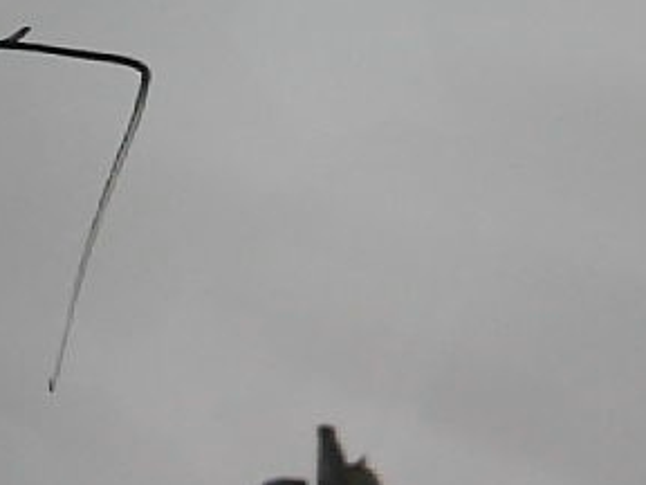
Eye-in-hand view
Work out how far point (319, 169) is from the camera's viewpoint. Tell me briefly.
Roughly 377 mm.
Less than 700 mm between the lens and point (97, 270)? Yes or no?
yes
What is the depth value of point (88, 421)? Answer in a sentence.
It's about 438 mm away.
